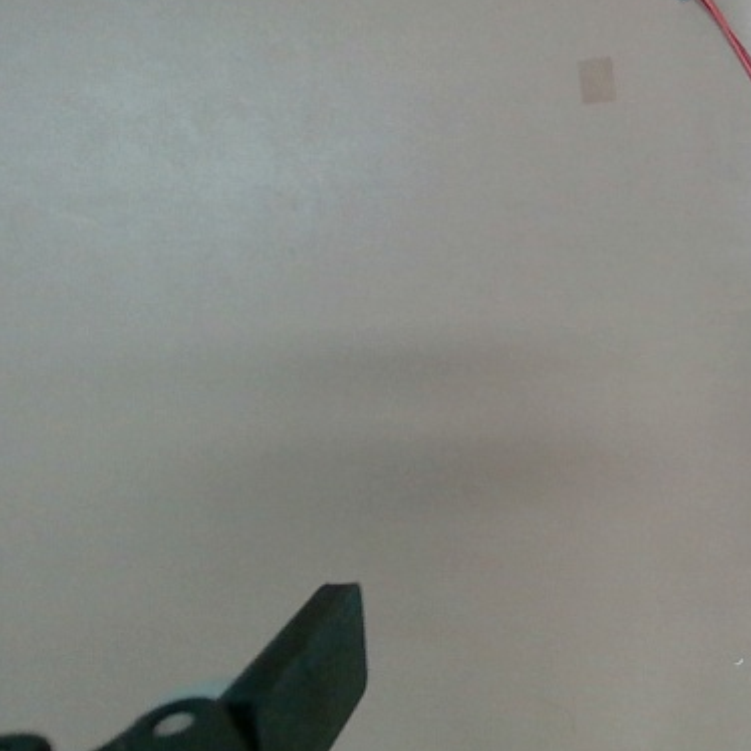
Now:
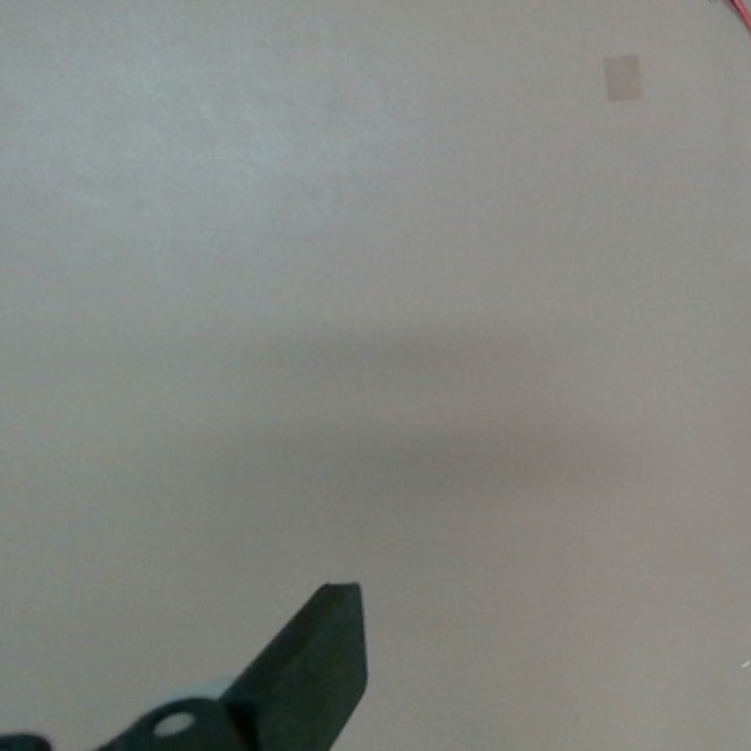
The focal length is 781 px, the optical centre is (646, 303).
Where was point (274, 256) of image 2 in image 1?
[257, 268]
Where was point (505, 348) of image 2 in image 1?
[488, 353]
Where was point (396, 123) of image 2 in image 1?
[374, 132]
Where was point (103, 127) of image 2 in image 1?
[84, 145]
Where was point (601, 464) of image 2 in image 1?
[588, 466]
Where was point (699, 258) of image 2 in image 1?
[679, 257]
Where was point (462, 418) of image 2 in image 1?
[449, 424]
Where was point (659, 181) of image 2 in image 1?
[637, 182]
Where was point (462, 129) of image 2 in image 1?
[440, 136]
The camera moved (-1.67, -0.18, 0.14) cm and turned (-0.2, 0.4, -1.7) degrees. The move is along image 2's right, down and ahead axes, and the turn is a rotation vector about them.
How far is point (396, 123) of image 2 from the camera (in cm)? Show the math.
Same point in image 1: (374, 132)
Lens distortion: small
With the camera's turn undone = (374, 132) rotated by (0.2, -0.4, 1.7) degrees = (373, 121)
Shift in x = 373 - 396 = -23 px
Pixels from centre = 373 - 646 = -273 px
Depth = (focal length * move right - pixels from centre * move ahead) / shift = (781 * (-1.67) - (-273) * 0.14) / (-23) = (-1304.27 - (-38.22)) / (-23) = -1266.05 / (-23) = 55.0 cm
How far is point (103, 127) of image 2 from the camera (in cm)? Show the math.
Same point in image 1: (84, 145)
Lens distortion: too large to triangulate
Depth: about 55.5 cm
